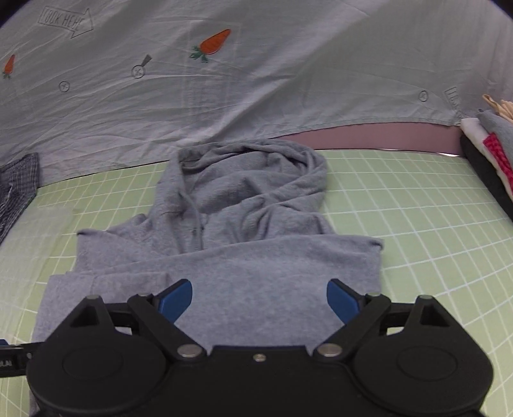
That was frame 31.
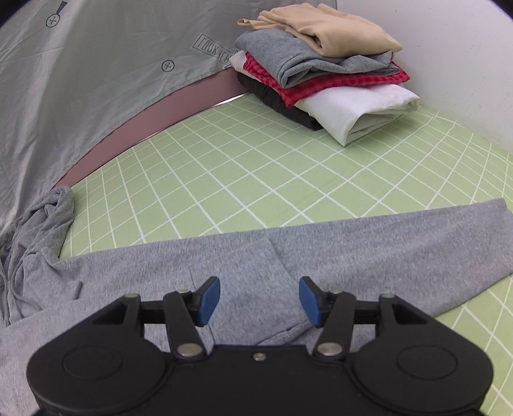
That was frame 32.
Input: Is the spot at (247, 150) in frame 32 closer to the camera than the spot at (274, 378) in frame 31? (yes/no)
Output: no
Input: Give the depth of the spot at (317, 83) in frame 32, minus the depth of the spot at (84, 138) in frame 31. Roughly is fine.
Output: -9 cm
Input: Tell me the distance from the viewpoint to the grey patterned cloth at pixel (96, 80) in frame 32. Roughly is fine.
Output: 32 cm
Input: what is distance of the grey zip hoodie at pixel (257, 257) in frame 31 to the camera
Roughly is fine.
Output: 22 cm
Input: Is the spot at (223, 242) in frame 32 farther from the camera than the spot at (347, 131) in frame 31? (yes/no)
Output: no
